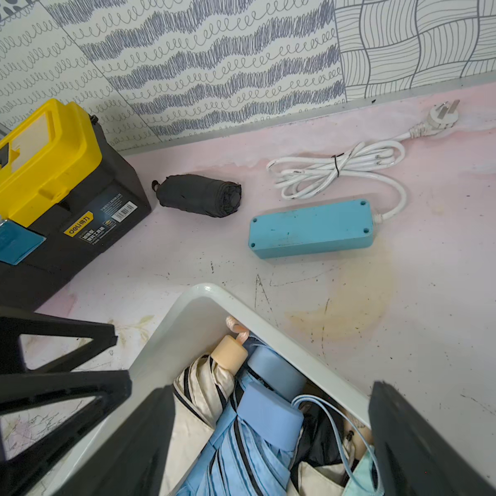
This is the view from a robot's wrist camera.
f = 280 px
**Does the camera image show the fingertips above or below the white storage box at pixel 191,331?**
The fingertips appear below the white storage box at pixel 191,331 in the camera image.

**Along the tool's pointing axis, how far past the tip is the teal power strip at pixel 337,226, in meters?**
Something like 0.250 m.

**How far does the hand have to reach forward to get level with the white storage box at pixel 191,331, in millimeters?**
That'd be 128 mm.

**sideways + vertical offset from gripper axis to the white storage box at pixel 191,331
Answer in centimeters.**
Shift 7.2 cm left and 9.1 cm down.

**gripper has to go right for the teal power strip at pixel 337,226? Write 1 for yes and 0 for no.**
1

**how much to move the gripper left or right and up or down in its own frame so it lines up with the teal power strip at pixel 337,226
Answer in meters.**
Move the gripper 0.081 m right and 0.047 m down.

